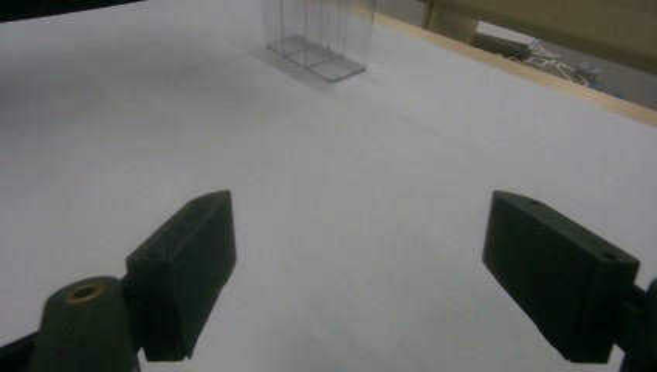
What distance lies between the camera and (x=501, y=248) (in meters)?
0.093

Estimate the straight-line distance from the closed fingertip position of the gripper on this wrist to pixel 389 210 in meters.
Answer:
0.127

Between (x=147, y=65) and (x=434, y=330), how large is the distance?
0.376 metres

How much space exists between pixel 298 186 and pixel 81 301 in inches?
7.49

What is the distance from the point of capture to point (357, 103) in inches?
13.04

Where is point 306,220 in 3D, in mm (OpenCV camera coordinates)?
(-14, 23, 224)

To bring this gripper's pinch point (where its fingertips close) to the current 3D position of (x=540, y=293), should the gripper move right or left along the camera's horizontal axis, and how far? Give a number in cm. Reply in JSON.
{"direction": "right", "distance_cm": 4.2}

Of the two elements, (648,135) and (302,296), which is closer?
(302,296)

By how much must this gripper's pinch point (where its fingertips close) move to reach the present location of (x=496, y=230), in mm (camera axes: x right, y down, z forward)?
(39, 6, -18)

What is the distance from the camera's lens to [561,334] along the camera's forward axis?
0.073 m

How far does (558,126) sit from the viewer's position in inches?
12.57

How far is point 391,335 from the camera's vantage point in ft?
0.565

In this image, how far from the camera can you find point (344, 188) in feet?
0.809

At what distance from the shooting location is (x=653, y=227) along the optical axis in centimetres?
23.2

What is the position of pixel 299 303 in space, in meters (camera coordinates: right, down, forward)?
(-0.015, 0.064, 0.182)

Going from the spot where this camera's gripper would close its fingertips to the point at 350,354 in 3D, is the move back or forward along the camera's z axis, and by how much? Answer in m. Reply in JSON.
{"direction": "forward", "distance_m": 0.052}

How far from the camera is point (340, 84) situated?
1.169ft

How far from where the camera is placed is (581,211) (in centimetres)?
24.0

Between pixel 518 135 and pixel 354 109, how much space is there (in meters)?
0.152

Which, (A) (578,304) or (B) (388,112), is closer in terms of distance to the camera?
(A) (578,304)

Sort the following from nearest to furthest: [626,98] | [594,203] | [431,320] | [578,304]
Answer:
[578,304]
[431,320]
[594,203]
[626,98]

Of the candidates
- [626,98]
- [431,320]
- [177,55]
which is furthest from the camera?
[626,98]

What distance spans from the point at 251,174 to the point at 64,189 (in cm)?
12.8

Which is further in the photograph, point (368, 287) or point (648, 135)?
point (648, 135)

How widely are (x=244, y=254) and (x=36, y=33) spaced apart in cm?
42.4

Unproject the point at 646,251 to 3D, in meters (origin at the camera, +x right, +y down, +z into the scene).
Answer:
(0.206, 0.043, 0.217)

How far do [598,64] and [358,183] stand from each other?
2.535 m
